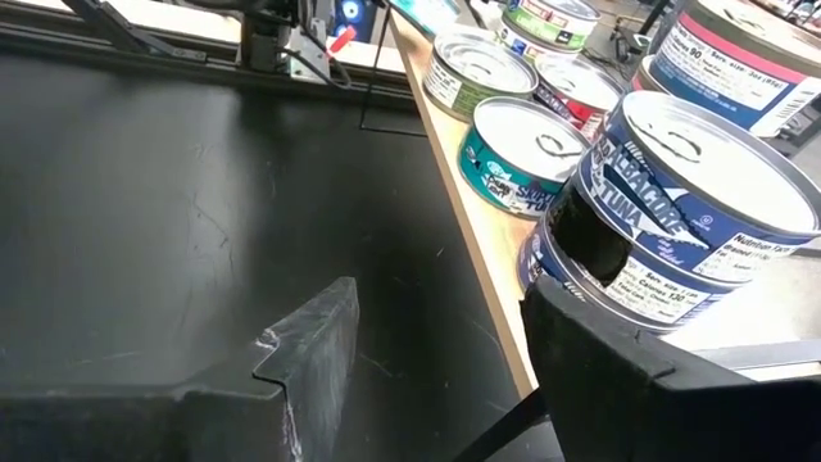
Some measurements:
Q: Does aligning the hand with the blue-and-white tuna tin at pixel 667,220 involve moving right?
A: yep
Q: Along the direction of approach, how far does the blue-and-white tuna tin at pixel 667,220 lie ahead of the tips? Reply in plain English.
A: 42 millimetres from the fingertips.
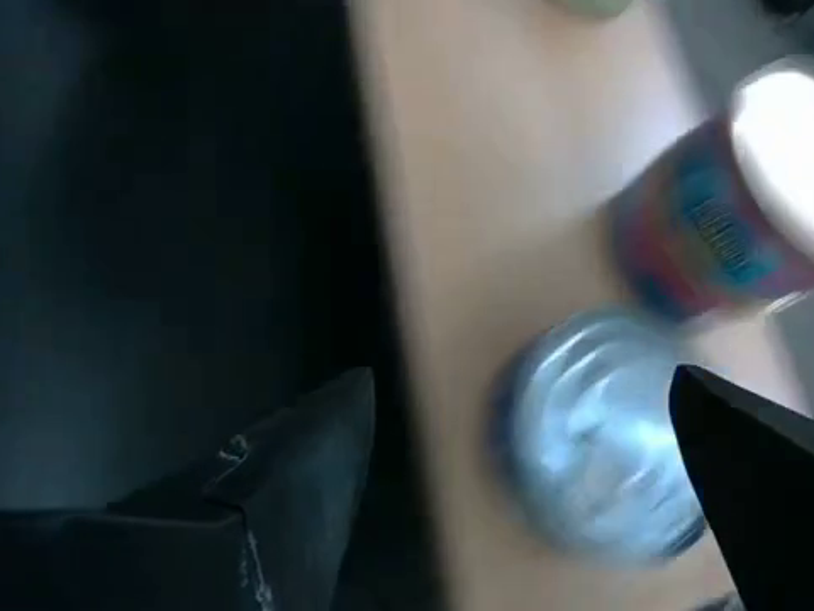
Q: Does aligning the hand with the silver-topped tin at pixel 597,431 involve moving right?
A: yep
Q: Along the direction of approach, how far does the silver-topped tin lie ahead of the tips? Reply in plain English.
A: 62 millimetres from the fingertips.
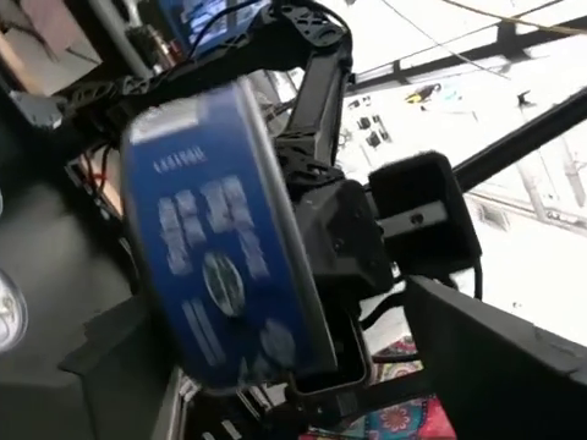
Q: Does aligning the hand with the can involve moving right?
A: nope
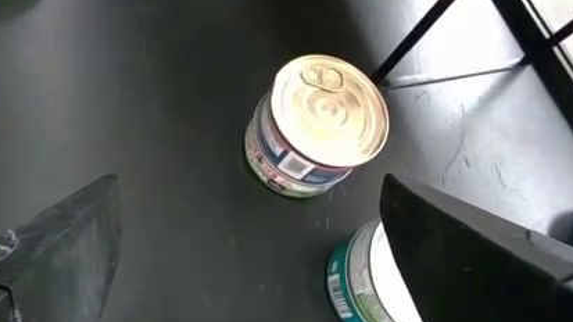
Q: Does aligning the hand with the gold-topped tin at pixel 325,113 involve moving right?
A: yep
